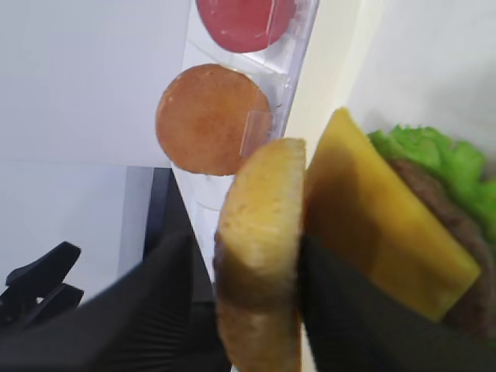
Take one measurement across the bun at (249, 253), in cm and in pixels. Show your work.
Physical size ~ 2.6 cm
Endpoints: (215, 253), (297, 255)
Size in the image = sqrt((297 - 215)**2 + (255 - 253)**2) = 82 px
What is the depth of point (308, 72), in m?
0.241
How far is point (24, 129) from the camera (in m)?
0.690
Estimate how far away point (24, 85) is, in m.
0.662
